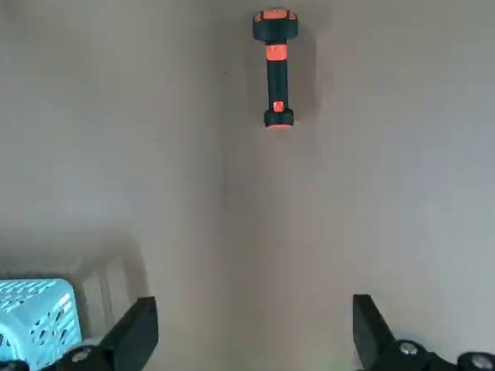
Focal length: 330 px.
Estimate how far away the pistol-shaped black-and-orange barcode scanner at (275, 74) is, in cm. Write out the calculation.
Real span: about 17.3 cm
Edges: (275, 9), (275, 128)
Apparent span = 128 - 9 = 119 px
Distance from the camera = focal length * real span / apparent span = 330 * 17.3 / 119 = 48.0 cm
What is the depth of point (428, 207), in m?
0.61
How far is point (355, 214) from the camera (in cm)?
61.2
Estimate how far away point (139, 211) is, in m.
0.62
